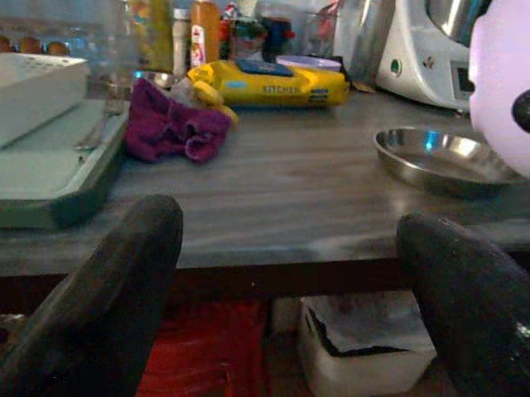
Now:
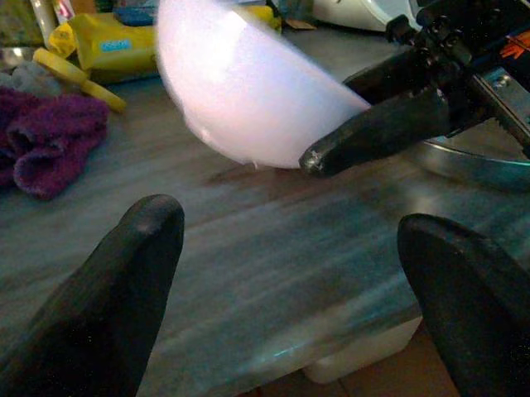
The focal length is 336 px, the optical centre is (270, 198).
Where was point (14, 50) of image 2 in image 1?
[162, 75]
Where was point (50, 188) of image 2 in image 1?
[202, 159]
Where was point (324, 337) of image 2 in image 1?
[343, 244]
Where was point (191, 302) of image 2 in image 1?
[279, 220]
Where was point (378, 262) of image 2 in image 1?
[378, 224]
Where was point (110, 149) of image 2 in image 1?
[228, 146]
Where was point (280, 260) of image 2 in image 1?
[326, 213]
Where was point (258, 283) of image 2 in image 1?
[313, 220]
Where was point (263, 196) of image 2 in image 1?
[320, 186]
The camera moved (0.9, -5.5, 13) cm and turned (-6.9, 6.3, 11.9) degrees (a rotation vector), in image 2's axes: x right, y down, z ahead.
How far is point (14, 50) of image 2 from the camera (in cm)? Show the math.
In image 1: (162, 75)
Lens distortion: small
Without the rotation = (162, 75) rotated by (6.9, -6.3, -11.9) degrees = (83, 52)
Shift in x = 83 − 14 = 69 px
Pixels from centre = 83 − 270 = -187 px
Depth = (focal length × move right − pixels from centre × move ahead) / shift = (336 × 0.9 − (-187) × 13) / 69 = (302.4 − (-2431)) / 69 = 2733.4 / 69 = 39.6 cm
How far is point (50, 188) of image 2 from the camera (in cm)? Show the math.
In image 1: (202, 159)
Lens distortion: small
Without the rotation = (202, 159) rotated by (6.9, -6.3, -11.9) degrees = (150, 135)
Shift in x = 150 − 50 = 100 px
Pixels from centre = 150 − 270 = -120 px
Depth = (focal length × move right − pixels from centre × move ahead) / shift = (336 × 0.9 − (-120) × 13) / 100 = (302.4 − (-1560)) / 100 = 1862.4 / 100 = 18.6 cm
